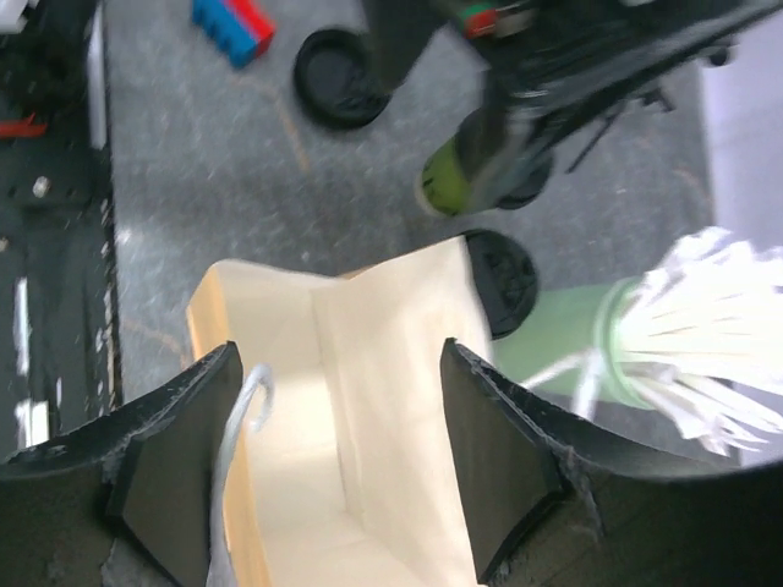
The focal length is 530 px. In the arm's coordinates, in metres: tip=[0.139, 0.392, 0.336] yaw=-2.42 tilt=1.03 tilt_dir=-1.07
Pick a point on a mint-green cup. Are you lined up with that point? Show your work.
Mint-green cup: at (570, 324)
Where the gripper would land if lowered vertically: (216, 352)
Gap right in the image ≈ 0.279 m
Gap up in the image ≈ 0.023 m
Image right, in the arm's axes = (cos(yaw), sin(yaw)) = (cos(-2.42), sin(-2.42)) = (-0.751, -0.661)
Image up, in the arm's axes = (-sin(yaw), cos(yaw)) = (0.661, -0.751)
Move = gap right × image right + gap up × image up = 0.279 × (-0.751, -0.661) + 0.023 × (0.661, -0.751) = (-0.194, -0.202) m
Target = tip + move = (0.139, 0.392) + (-0.194, -0.202) = (-0.055, 0.190) m
Distance to move = √((-0.194)² + (-0.202)²) = 0.280 m
Lined up (within 0.02 m)? 0.280 ≥ 0.02, so no
